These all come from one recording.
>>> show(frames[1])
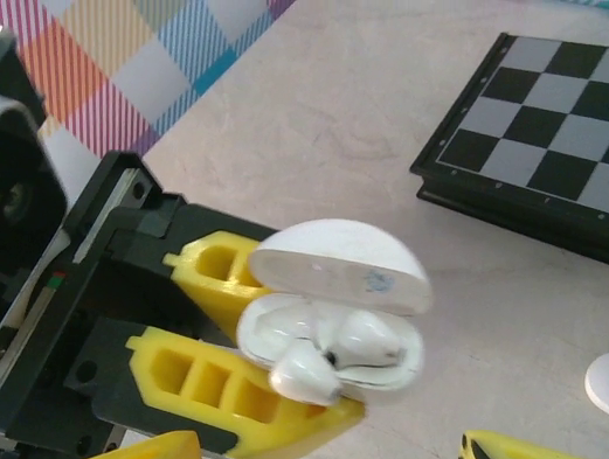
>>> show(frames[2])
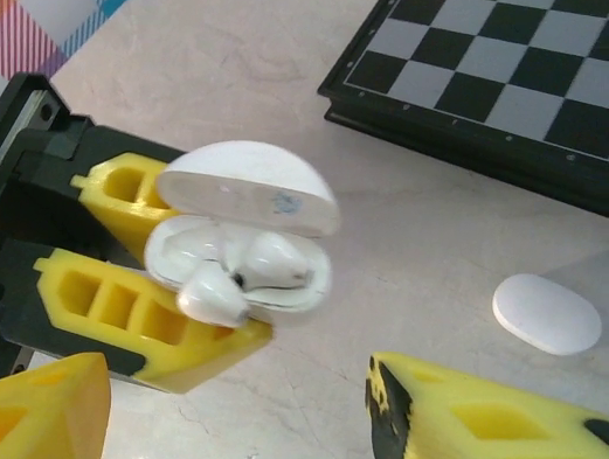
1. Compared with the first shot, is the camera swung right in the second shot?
yes
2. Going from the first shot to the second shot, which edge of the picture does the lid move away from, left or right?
right
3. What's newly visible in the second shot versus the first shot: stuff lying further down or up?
down
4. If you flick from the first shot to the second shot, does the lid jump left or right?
left
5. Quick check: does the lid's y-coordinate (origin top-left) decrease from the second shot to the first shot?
no
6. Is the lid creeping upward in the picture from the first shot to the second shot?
yes
